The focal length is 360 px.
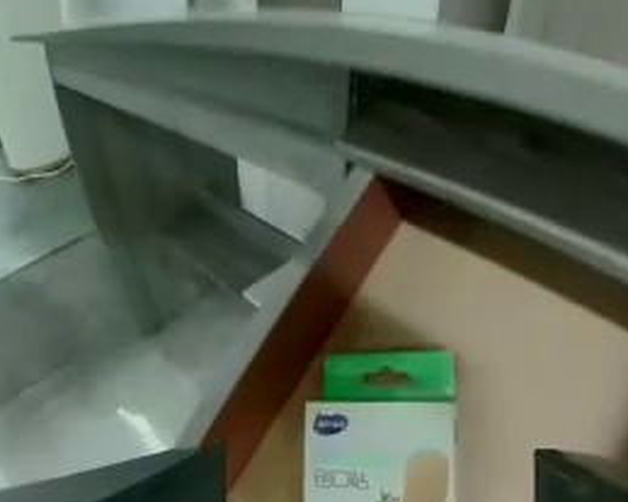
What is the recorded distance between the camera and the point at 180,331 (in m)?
0.938

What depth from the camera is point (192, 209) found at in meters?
0.831

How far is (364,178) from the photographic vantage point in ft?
0.542

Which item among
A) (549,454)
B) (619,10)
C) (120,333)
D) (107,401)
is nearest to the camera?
(549,454)

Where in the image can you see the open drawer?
[626,306]

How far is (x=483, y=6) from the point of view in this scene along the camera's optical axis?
1.325 ft

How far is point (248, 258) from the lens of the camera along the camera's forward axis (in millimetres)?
723

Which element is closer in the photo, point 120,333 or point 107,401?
point 107,401

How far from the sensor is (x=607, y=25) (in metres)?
0.307

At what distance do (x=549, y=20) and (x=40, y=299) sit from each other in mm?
1057

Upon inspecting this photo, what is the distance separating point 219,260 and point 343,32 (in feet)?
2.150

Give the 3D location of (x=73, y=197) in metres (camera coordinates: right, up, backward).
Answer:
(-0.671, 0.153, -0.955)

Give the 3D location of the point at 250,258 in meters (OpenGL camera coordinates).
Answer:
(-0.124, -0.014, -0.723)

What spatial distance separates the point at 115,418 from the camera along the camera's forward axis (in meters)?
0.784

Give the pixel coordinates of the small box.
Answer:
(384, 486)

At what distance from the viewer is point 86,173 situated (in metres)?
0.637

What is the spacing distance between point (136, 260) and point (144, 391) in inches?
12.50

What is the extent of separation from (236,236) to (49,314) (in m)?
0.488
